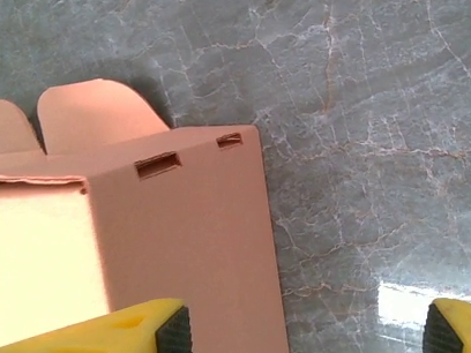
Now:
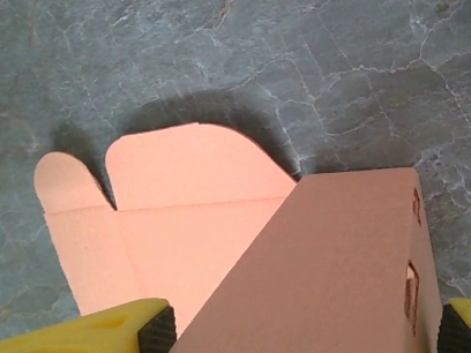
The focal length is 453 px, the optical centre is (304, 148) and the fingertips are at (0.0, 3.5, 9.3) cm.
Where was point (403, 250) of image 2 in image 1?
[176, 147]
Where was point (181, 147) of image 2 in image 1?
[89, 96]
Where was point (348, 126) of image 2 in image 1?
[208, 90]
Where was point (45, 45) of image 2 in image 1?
[4, 21]
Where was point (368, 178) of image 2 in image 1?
[213, 128]
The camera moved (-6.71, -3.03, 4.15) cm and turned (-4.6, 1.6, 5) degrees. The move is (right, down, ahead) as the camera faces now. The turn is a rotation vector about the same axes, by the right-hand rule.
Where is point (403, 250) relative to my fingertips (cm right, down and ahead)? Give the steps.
Same point in image 1: (176, 147)
Lens distortion: small
Corrected for the turn = (176, 147) rotated by (4.6, -1.6, -5) degrees = (161, 122)
Parallax in x = 161 - 403 = -242 px
Pixels from centre = 161 - 304 = -143 px
Depth = (focal length × move right - pixels from centre × move ahead) / parallax = (453 × (-6.71) - (-143) × 4.15) / (-242) = (-3039.63 - (-593.45)) / (-242) = -2446.18 / (-242) = 10.1 cm
Right of the camera = (x - centre x) × depth / focal length = (403 - 304) × 10.1 / 453 = 2.2 cm
Down from the camera = (y - centre y) × depth / focal length = (250 - 148) × 10.1 / 453 = 2.3 cm
From the fingertips = (right, down, depth) - fingertips = (2.2, 2.3, 10.1) - (0.0, 3.5, 9.3) = (2.2, -1.2, 0.8) cm
Between the fingers? maybe
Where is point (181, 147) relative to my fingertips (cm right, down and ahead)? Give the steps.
Same point in image 1: (89, 96)
Lens distortion: small
Corrected for the turn = (89, 96) rotated by (4.6, -1.6, -5) degrees = (65, 78)
Parallax in x = 65 - 181 = -116 px
Pixels from centre = 65 - 304 = -239 px
Depth = (focal length × move right - pixels from centre × move ahead) / parallax = (453 × (-6.71) - (-239) × 4.15) / (-116) = (-3039.63 - (-991.85)) / (-116) = -2047.78 / (-116) = 17.7 cm
Right of the camera = (x - centre x) × depth / focal length = (181 - 304) × 17.7 / 453 = -4.8 cm
Down from the camera = (y - centre y) × depth / focal length = (147 - 148) × 17.7 / 453 = 0.0 cm
From the fingertips = (right, down, depth) - fingertips = (-4.8, 0.0, 17.7) - (0.0, 3.5, 9.3) = (-4.8, -3.5, 8.4) cm
Between the fingers? no
